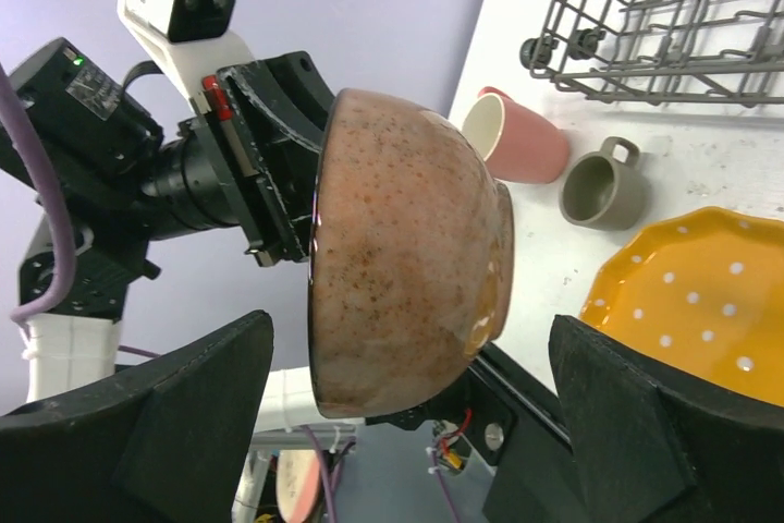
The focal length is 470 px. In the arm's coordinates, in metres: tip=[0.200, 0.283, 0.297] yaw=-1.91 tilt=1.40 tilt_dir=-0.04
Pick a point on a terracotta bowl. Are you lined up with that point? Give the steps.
Terracotta bowl: pixel (412, 228)
Where the gripper would land if lowered vertically: (410, 318)
Offset right in the image ≈ 0.017 m
Offset up in the image ≈ 0.023 m
Image right, in the arm's axes = (cos(yaw), sin(yaw)) = (cos(-1.91), sin(-1.91)) = (-0.333, -0.943)
Image up, in the arm's axes = (-sin(yaw), cos(yaw)) = (0.943, -0.333)
Move = offset right × image right + offset up × image up = 0.017 × (-0.333, -0.943) + 0.023 × (0.943, -0.333) = (0.016, -0.024) m
Target = tip + move = (0.200, 0.283) + (0.016, -0.024) = (0.216, 0.259) m
Distance to move = √(0.016² + (-0.024)²) = 0.029 m
Lined up (within 0.02 m)? 0.029 ≥ 0.02, so no
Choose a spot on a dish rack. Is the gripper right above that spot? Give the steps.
Dish rack: pixel (656, 51)
Where the gripper would land if lowered vertically: (410, 318)
Offset right in the image ≈ -0.058 m, after correcting for the viewing angle (in raw pixels, the point is right of the landing spot)
Offset up in the image ≈ 0.300 m
Image right, in the arm's axes = (cos(yaw), sin(yaw)) = (cos(-1.91), sin(-1.91)) = (-0.333, -0.943)
Image up, in the arm's axes = (-sin(yaw), cos(yaw)) = (0.943, -0.333)
Move = offset right × image right + offset up × image up = -0.058 × (-0.333, -0.943) + 0.300 × (0.943, -0.333) = (0.302, -0.045) m
Target = tip + move = (0.200, 0.283) + (0.302, -0.045) = (0.502, 0.238) m
Distance to move = √(0.302² + (-0.045)²) = 0.305 m
Lined up (within 0.02 m)? 0.305 ≥ 0.02, so no
